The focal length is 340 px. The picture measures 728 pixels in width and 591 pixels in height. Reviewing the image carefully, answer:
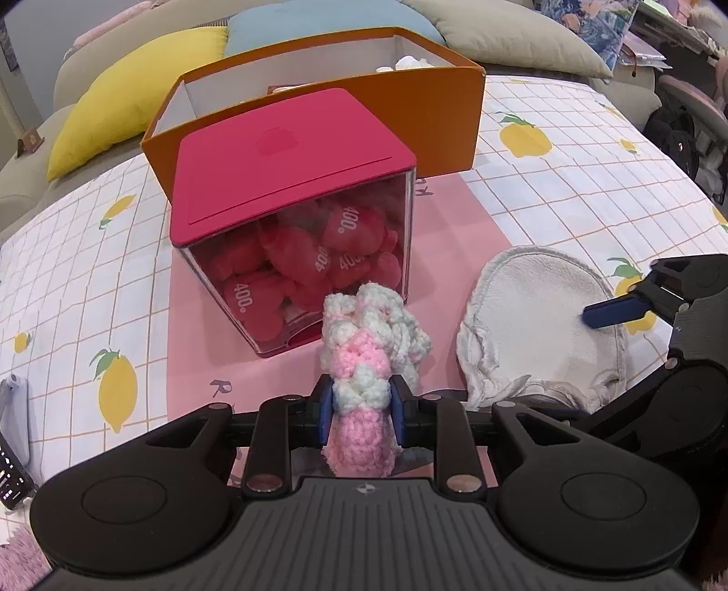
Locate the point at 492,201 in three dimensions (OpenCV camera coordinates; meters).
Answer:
(0.118, -0.096, 0.292)

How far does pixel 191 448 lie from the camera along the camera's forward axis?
0.224 ft

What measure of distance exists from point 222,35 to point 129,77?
217 mm

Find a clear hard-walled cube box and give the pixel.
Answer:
(296, 254)

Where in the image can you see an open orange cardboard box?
(436, 108)

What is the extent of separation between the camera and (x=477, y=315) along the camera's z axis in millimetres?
225

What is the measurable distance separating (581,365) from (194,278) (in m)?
0.312

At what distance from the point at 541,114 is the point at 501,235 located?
301mm

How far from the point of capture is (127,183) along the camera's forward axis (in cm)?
37.4

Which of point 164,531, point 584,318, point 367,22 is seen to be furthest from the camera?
point 367,22

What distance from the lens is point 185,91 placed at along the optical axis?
320 millimetres

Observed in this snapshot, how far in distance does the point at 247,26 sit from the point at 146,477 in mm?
743

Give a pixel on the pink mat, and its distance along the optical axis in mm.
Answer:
[455, 218], 280 mm

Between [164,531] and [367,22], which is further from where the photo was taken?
[367,22]

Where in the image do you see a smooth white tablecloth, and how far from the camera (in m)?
(568, 191), 0.298 m

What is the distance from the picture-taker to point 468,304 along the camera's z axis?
0.739 feet

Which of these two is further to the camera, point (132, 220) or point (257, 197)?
point (132, 220)

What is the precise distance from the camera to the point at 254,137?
0.166m

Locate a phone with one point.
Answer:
[11, 473]

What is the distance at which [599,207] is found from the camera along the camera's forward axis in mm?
285

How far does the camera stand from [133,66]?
1.443 ft

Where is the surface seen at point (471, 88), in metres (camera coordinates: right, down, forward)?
(0.090, -0.184, 0.237)
